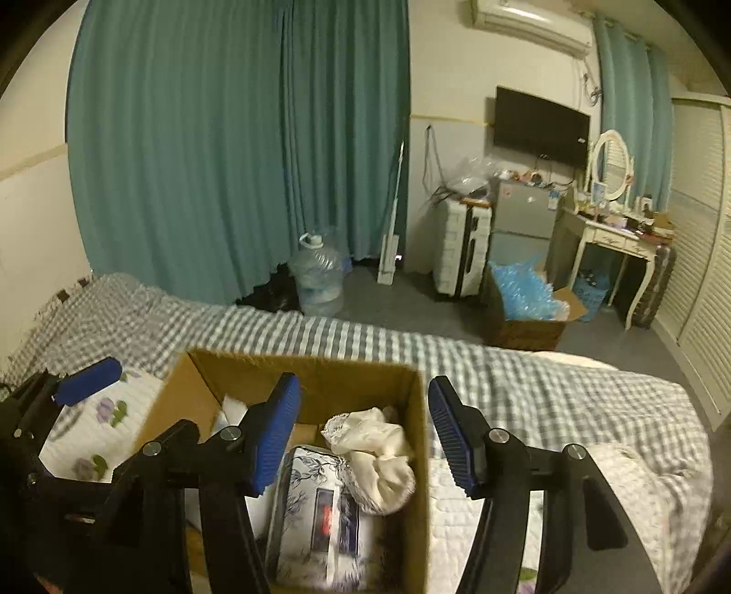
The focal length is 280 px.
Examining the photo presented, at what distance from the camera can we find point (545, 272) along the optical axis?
1551 millimetres

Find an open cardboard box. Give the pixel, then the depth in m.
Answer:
(418,439), 0.186 m

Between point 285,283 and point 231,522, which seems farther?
point 285,283

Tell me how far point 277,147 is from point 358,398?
79.15 inches

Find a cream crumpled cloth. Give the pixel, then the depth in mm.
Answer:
(378,451), 185 mm

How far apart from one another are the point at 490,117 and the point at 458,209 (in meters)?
0.784

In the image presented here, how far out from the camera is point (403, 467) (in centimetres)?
16.6

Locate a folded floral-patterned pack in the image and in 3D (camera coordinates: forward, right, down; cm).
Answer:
[328, 506], at (16.1, -2.6, 14.2)

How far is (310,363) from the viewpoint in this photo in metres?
0.229

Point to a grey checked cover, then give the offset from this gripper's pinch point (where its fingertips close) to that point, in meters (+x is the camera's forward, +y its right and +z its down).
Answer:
[525,389], offset (0.198, 0.216, 0.076)

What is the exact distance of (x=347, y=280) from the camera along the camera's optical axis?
2.022 meters

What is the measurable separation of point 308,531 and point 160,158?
1.329 m

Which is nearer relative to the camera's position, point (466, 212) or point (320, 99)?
point (466, 212)

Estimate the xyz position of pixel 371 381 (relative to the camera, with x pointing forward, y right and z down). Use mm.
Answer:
(233, 5, 64)

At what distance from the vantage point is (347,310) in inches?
67.68

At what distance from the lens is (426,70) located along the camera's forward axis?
1.350m

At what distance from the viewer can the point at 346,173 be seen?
189.5 centimetres

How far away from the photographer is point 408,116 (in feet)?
5.162

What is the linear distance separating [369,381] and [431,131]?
1.870 m

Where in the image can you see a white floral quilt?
(91, 425)

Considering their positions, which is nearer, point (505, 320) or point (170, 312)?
point (170, 312)

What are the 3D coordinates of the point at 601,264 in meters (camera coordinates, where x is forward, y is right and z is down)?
(1.554, 1.776, -0.317)
